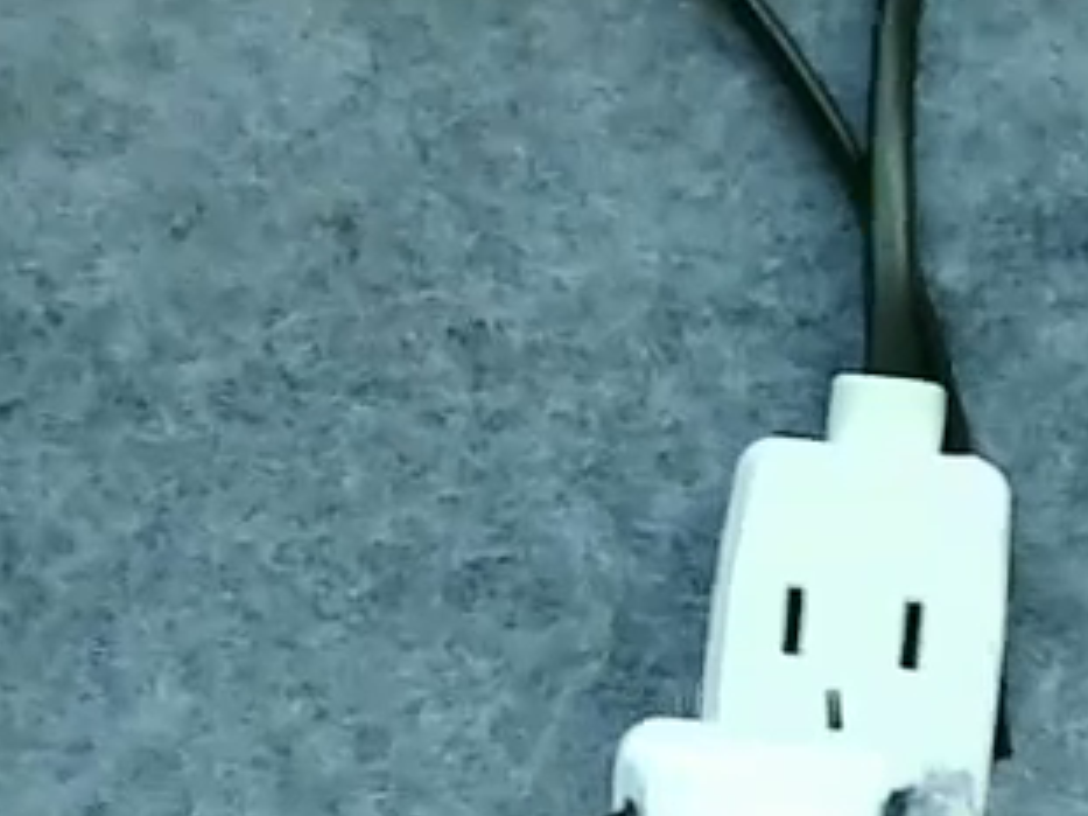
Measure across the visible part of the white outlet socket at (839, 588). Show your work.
True span ≈ 2.7 cm
Edge pixels: (717, 575), (1005, 607)
Apparent span = √((1005 - 717)² + (607 - 575)²) = 290 px
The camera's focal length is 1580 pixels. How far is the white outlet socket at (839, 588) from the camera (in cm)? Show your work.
Depth = focal length × true span / apparent span = 1580 × 2.7 / 290 = 14.7 cm
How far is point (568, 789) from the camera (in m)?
0.178
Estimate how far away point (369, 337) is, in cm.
17.2
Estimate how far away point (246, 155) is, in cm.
17.0
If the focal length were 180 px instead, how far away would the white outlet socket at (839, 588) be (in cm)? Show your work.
Depth = focal length × true span / apparent span = 180 × 2.7 / 290 = 1.7 cm
